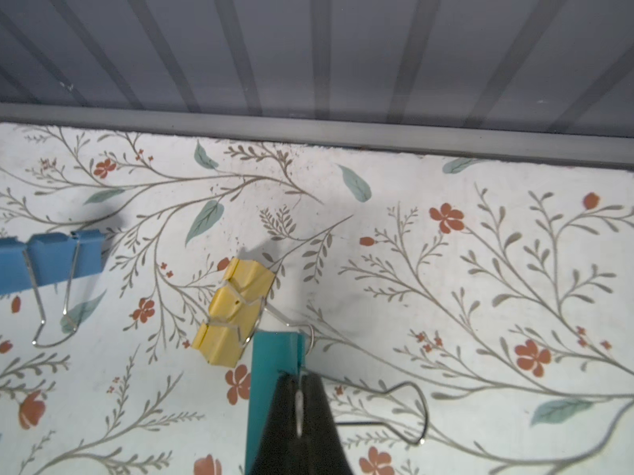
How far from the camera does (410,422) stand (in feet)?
0.427

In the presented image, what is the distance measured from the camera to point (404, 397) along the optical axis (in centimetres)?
13.4

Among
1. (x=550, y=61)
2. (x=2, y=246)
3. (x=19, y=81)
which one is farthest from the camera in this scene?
(x=19, y=81)

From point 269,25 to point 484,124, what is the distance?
0.166 meters

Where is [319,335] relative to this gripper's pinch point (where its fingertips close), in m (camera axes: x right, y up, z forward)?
(0.009, 0.001, 0.048)

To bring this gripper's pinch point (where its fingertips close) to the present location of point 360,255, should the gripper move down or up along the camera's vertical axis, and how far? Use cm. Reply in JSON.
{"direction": "up", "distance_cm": 4.1}

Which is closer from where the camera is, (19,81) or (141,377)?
(141,377)

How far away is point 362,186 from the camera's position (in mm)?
172

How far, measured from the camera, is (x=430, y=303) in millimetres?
148

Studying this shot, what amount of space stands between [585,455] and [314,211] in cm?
16.3

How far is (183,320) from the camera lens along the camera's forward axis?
0.481ft

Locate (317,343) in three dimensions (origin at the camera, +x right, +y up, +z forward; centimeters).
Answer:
(0.0, -5.3, 14.2)

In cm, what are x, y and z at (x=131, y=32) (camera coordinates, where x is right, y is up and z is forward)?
(-12.7, 13.1, 17.1)

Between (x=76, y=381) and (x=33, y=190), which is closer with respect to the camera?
(x=76, y=381)

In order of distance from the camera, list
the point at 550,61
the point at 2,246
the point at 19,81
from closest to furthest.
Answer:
the point at 2,246
the point at 550,61
the point at 19,81

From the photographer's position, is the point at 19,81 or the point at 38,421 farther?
the point at 19,81

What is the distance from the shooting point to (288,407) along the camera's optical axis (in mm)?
76

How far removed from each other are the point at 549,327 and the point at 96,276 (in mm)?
255

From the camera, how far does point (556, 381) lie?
136 mm

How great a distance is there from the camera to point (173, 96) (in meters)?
0.216

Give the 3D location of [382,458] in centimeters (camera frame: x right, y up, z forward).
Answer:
(2.9, -9.5, 12.5)

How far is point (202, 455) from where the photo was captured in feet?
0.412

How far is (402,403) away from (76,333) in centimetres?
18.5

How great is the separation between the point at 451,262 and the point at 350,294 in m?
0.059

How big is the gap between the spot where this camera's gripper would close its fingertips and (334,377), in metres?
0.047

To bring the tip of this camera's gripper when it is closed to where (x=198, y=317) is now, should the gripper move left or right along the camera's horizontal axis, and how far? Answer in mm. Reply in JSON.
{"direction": "left", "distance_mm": 60}

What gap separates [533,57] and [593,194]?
81 mm
